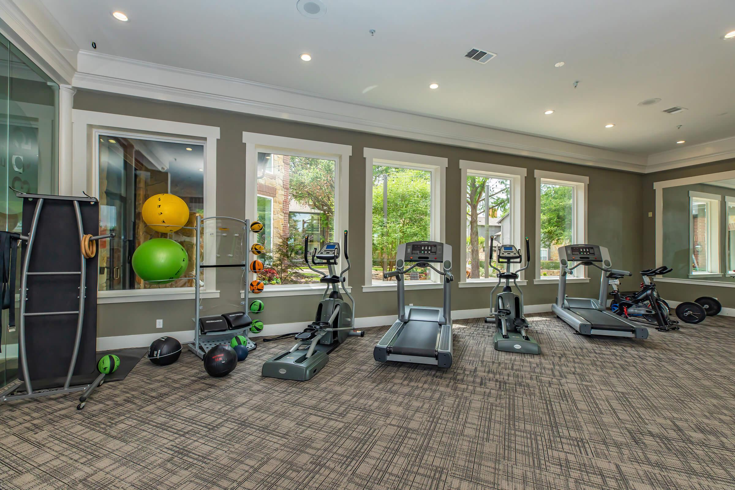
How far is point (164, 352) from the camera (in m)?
3.28
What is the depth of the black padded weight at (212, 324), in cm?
361.7
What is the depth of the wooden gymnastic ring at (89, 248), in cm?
269.3
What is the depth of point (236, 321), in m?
3.74
